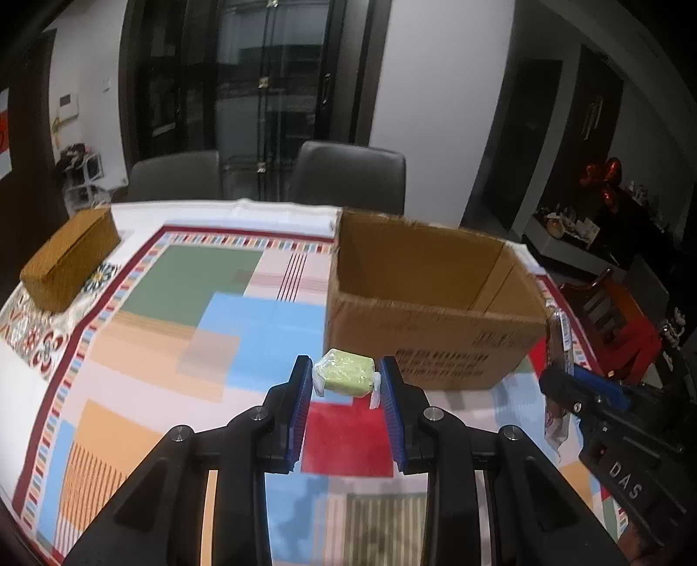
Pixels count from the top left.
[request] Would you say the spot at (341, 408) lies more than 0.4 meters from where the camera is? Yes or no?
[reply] No
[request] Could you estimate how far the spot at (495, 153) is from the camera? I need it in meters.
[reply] 2.714 meters
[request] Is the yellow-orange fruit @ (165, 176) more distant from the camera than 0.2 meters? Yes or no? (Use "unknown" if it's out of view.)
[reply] unknown
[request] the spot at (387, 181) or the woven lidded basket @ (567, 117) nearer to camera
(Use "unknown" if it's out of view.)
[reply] unknown
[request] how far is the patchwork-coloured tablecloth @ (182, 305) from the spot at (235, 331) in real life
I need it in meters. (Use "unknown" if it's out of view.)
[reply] 0.109 meters
